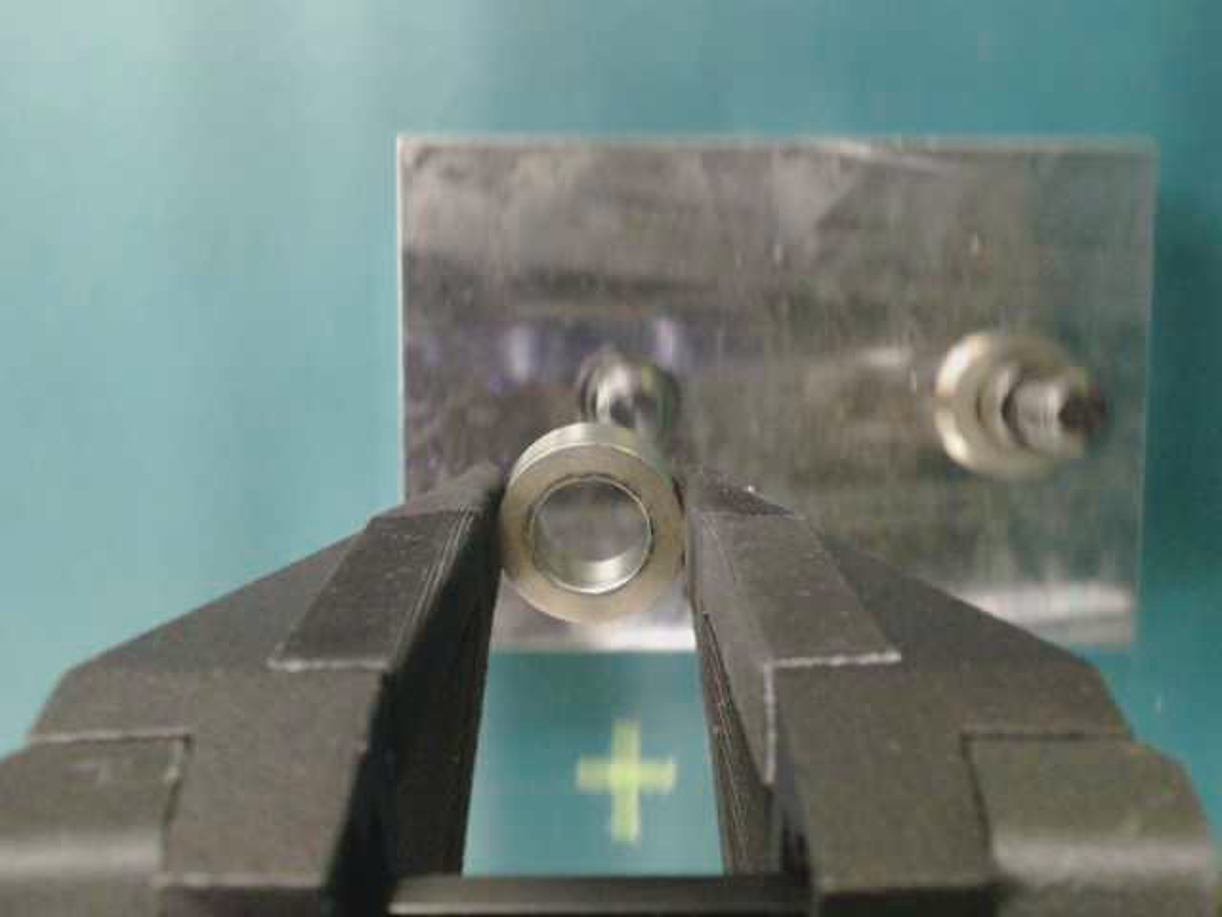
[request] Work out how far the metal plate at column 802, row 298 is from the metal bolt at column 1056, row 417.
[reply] 6.5 cm.
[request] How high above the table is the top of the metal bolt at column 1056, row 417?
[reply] 7.9 cm.
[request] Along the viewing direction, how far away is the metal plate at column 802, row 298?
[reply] 24.2 cm.
